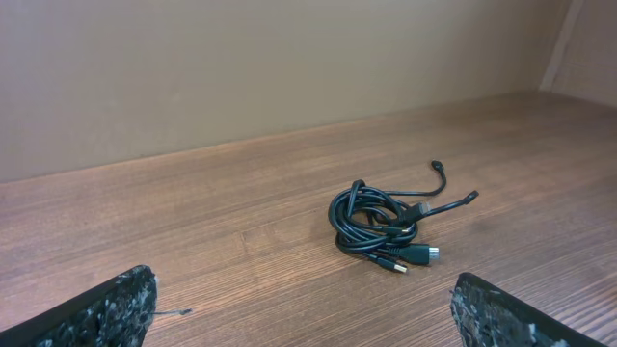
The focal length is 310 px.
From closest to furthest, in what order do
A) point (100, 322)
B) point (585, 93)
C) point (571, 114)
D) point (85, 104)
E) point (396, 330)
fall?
1. point (100, 322)
2. point (396, 330)
3. point (85, 104)
4. point (571, 114)
5. point (585, 93)

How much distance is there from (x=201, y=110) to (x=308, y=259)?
376 mm

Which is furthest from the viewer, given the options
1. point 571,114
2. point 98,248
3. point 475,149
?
point 571,114

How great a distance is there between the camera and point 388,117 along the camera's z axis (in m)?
0.731

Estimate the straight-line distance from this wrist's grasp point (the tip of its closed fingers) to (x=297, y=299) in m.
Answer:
0.225

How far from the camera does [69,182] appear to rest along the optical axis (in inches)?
19.68

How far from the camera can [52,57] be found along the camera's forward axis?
46.0cm

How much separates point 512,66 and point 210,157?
0.824m

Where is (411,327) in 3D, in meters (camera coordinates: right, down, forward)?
(0.090, 0.135, 0.275)

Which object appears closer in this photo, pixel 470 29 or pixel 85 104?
pixel 85 104

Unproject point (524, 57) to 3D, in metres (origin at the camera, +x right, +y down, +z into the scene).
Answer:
(0.588, -0.320, 0.844)

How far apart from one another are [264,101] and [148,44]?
0.716ft

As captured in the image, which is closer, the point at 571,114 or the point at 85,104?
the point at 85,104

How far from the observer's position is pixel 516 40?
2.637 ft

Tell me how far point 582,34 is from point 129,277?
43.64 inches

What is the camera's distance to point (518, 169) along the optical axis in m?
0.512

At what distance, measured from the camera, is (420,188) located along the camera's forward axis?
468mm

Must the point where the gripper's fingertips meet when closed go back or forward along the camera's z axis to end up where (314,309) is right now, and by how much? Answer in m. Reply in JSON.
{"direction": "forward", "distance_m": 0.197}

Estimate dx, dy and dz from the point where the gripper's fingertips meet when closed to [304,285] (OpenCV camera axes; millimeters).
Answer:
(-4, 79, 222)

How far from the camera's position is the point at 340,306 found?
11.61 inches

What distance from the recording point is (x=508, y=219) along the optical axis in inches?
15.82

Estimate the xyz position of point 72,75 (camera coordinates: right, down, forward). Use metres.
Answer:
(-0.367, -0.153, 0.480)

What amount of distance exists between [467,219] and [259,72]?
43.2 centimetres

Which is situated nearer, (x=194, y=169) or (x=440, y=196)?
(x=440, y=196)

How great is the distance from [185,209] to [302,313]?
0.233 metres

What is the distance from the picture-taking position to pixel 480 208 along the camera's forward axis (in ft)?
1.389

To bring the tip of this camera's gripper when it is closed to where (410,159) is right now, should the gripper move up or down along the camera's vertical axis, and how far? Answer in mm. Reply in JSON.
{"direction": "up", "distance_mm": 60}
